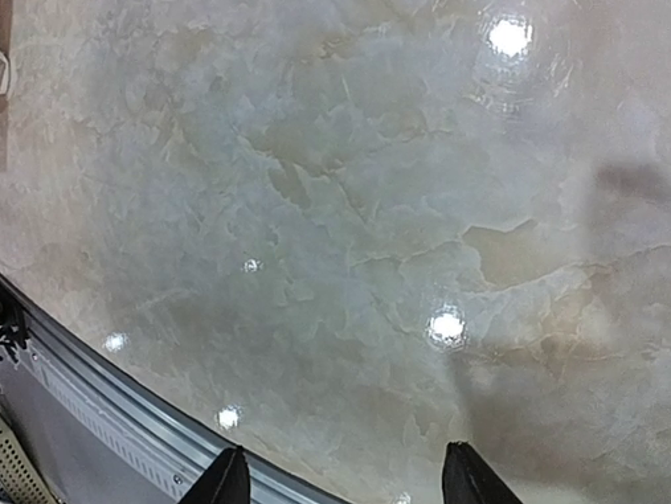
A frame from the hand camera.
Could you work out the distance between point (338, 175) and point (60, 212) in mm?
About 290 millimetres
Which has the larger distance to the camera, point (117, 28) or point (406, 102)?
Point (117, 28)
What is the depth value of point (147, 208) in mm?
About 287 millimetres
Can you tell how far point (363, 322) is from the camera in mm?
About 225 millimetres
